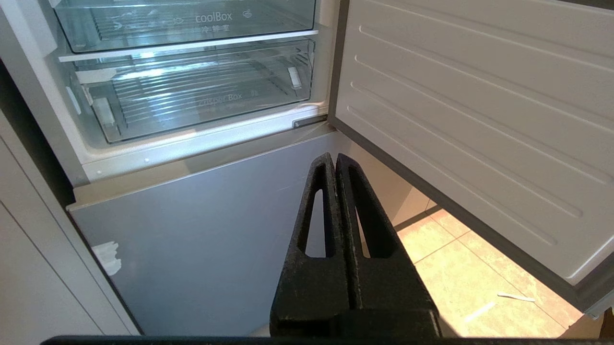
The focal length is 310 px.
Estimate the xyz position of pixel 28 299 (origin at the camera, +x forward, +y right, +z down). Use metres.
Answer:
(0.676, -0.604, 0.281)

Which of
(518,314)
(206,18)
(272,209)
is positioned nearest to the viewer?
(206,18)

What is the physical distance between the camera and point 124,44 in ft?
1.68

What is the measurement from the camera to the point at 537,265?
442mm

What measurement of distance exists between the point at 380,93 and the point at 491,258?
127.9 cm

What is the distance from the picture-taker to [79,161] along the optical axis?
1.817ft

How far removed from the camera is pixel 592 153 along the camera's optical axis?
0.35 metres

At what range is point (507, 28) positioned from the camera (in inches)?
14.86

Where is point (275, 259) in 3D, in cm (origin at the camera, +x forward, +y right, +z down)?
(92.6, -8.9, 26.5)

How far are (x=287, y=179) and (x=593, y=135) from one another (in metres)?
0.56

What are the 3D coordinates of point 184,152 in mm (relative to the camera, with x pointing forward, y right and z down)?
(649, -253, -40)

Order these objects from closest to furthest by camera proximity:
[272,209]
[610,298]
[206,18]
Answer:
[610,298] < [206,18] < [272,209]

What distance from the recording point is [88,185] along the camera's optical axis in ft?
1.86

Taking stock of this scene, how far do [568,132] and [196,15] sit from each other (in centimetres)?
58.4

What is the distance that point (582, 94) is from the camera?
33.8 cm

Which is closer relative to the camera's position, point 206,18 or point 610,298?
point 610,298

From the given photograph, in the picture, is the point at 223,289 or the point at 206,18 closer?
the point at 206,18

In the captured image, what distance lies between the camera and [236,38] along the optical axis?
0.60 m

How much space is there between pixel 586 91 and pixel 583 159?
3.10 inches

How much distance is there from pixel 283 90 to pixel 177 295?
57.9 cm

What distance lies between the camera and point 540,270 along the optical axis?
17.34 inches

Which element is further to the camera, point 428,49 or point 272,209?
point 272,209

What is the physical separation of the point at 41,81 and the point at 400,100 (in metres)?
0.57
